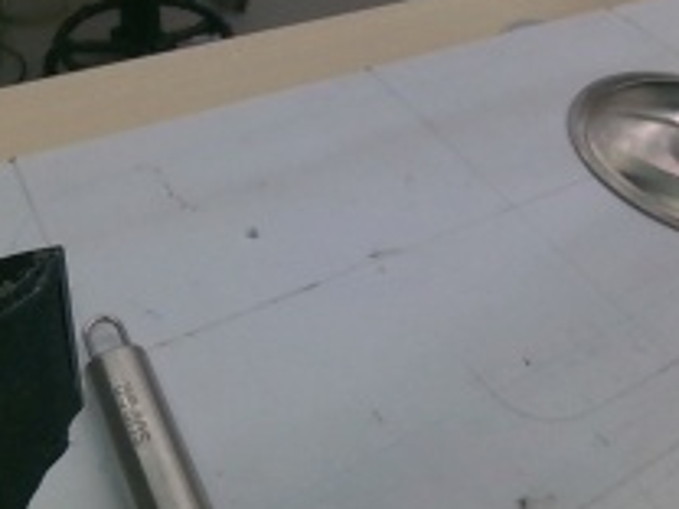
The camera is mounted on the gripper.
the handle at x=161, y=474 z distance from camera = 218 mm.
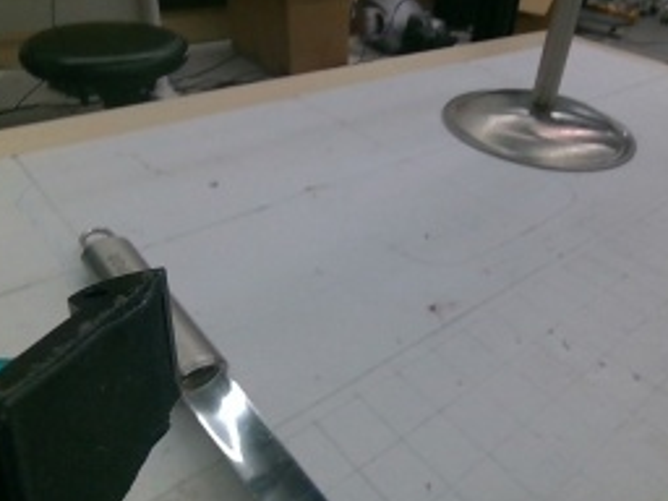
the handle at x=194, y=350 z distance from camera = 204 mm.
